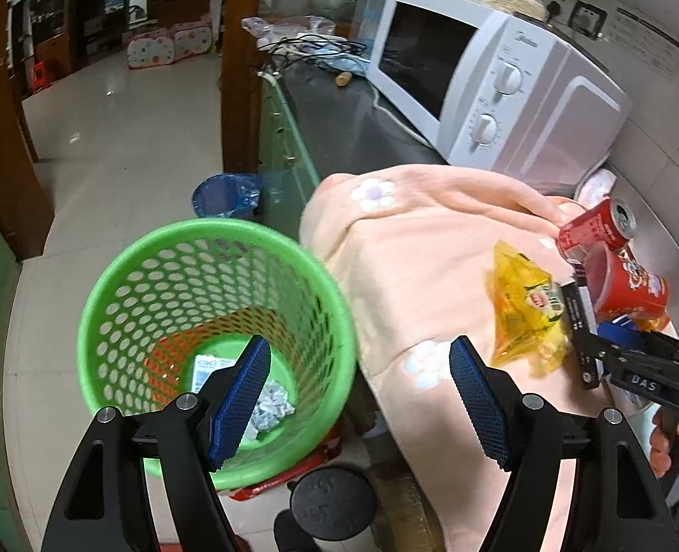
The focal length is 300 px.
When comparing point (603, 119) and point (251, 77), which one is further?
point (251, 77)

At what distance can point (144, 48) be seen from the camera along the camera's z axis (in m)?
2.203

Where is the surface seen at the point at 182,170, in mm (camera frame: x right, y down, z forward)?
(-858, -553, 1410)

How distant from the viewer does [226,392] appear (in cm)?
8.3

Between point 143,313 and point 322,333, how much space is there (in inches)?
8.54

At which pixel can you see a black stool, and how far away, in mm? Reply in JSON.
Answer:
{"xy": [332, 498], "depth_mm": 575}

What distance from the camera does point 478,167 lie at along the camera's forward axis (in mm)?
337

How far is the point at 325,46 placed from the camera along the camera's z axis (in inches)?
22.67

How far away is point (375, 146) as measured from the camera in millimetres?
408

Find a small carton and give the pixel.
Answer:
[205, 369]

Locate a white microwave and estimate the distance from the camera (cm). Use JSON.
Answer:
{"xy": [484, 71], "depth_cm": 26.9}

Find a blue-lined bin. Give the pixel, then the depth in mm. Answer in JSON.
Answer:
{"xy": [226, 197], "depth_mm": 1093}

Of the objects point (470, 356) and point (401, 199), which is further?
point (401, 199)

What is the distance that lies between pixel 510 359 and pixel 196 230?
338mm

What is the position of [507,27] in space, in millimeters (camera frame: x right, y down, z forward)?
(186, -283, 217)

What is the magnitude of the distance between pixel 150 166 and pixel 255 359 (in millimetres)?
1782

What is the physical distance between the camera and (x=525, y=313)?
0.207 metres

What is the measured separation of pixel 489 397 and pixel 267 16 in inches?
40.55

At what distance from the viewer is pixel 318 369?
1.037 feet

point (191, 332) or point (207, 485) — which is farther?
point (191, 332)

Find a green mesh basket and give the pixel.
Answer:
[210, 258]

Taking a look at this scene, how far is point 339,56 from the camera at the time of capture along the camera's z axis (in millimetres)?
545
